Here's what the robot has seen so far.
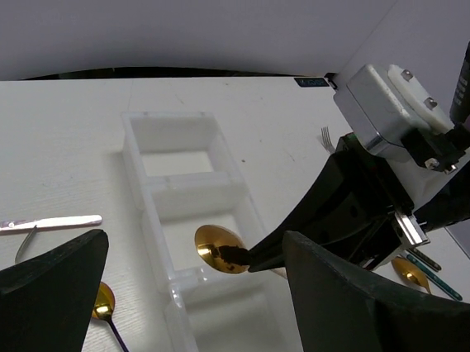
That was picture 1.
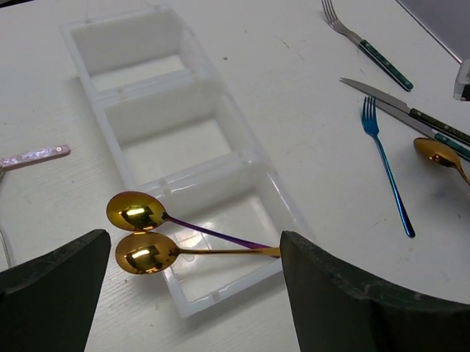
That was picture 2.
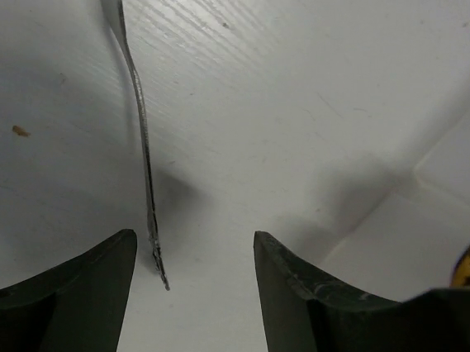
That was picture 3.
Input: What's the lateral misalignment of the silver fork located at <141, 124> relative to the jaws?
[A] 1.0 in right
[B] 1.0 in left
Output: [B]
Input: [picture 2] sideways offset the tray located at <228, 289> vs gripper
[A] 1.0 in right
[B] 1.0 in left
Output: [A]
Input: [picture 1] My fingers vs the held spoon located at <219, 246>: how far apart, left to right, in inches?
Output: 0.6 in right
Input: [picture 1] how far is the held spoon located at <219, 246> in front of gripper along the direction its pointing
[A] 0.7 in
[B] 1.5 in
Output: [B]
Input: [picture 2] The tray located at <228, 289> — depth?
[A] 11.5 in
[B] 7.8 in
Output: [A]
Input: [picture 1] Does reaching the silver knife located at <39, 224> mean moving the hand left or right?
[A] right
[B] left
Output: [B]
